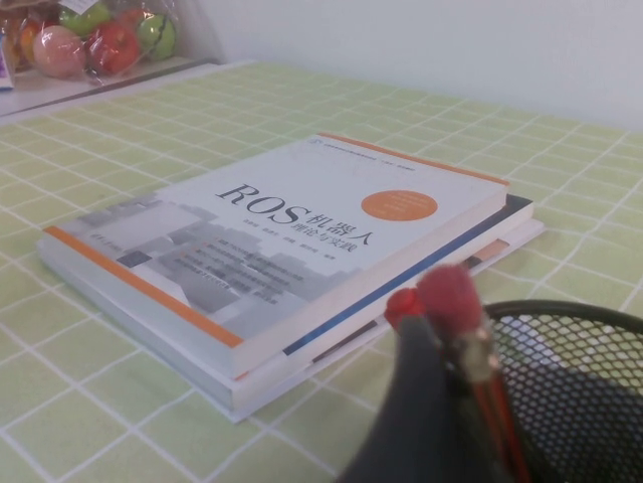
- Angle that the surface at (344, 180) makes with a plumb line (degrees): 90 degrees
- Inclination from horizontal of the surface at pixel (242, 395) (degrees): 79 degrees
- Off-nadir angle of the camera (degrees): 61 degrees
